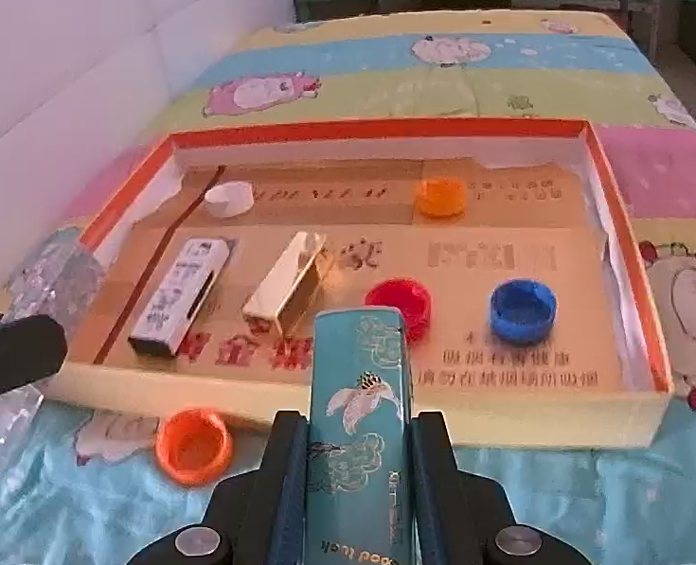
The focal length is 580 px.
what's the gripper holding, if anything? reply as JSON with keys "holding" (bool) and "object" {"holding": true, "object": "teal box with a bird design"}
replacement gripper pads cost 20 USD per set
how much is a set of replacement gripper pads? 20 USD
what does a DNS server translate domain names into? IP addresses
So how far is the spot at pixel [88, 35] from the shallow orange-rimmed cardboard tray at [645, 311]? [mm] The distance is about 481 millimeters.
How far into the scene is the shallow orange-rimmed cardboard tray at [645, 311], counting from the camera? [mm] Maybe 222 millimeters.
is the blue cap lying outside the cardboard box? No, the blue cap is inside the box.
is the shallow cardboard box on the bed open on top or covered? It's open on top.
